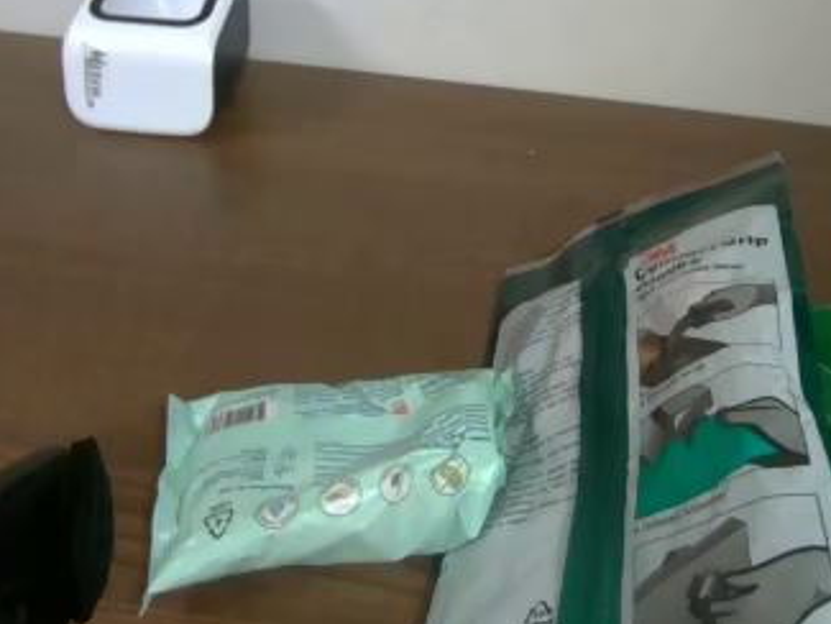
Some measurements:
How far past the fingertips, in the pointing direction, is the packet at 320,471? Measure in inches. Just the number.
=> 5.2
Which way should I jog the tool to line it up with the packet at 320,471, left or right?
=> left
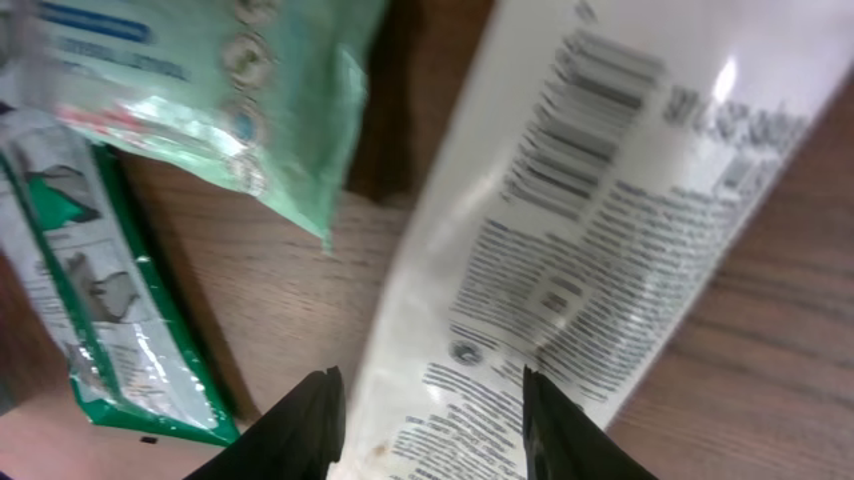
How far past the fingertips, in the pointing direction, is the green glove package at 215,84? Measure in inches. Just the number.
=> 1.7
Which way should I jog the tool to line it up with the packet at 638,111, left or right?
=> right
